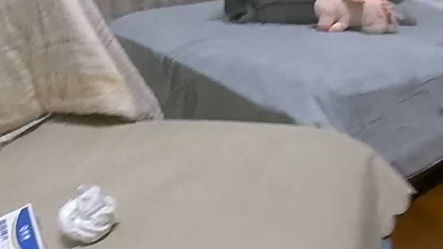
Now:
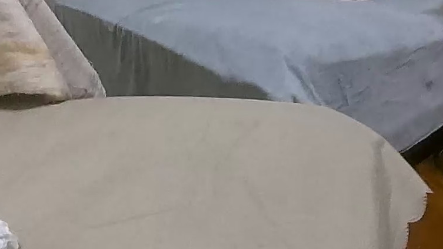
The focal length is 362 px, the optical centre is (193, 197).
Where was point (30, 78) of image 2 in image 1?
[110, 103]
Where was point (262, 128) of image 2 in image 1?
[285, 144]
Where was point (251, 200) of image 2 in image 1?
[275, 189]
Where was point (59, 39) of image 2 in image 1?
[129, 72]
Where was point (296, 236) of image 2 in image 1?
[303, 210]
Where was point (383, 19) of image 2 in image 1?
[400, 53]
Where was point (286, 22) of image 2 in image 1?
[314, 58]
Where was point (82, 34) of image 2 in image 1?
[133, 62]
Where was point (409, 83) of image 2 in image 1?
[423, 110]
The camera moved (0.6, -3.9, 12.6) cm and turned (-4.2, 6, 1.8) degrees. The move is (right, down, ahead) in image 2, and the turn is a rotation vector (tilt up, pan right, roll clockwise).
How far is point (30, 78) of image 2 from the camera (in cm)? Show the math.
In image 1: (110, 103)
Lens distortion: too large to triangulate
Estimated depth ~ 37.8 cm
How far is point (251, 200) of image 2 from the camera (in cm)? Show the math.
In image 1: (275, 189)
Lens distortion: small
Corrected for the turn = (275, 189) rotated by (4.2, -6, -1.8) degrees = (235, 161)
Disparity in y = 161 - 200 = -39 px
Pixels from centre = 161 - 197 = -36 px
Depth = (focal length * move down - pixels from centre * move ahead) / disparity = (362 * (-3.9) - (-36) * 12.6) / (-39) = (-1411.8 - (-453.6)) / (-39) = -958.2 / (-39) = 24.6 cm
